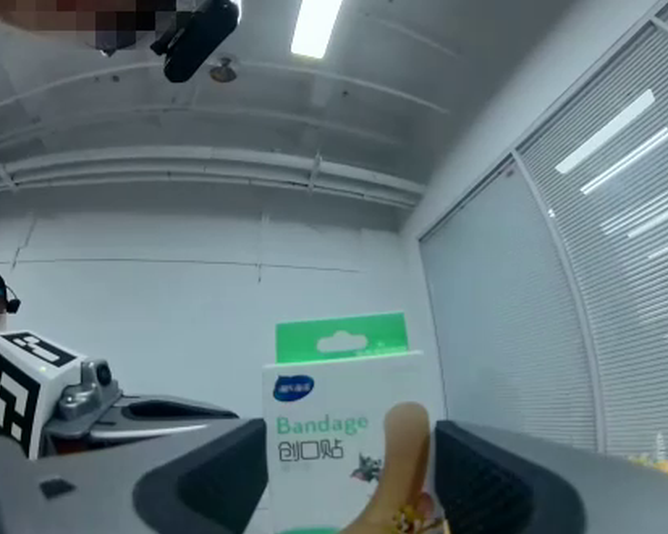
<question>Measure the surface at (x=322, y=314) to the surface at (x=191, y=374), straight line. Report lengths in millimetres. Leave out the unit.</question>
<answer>1025</answer>
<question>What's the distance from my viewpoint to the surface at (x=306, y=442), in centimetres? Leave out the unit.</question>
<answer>8.3</answer>
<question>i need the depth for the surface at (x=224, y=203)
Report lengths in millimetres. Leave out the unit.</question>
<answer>2050</answer>
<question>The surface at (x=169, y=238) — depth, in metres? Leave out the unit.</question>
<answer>1.786</answer>
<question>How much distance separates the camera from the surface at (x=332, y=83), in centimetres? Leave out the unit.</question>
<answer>183.1</answer>
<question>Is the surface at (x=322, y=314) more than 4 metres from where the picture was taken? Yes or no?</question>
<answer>no</answer>
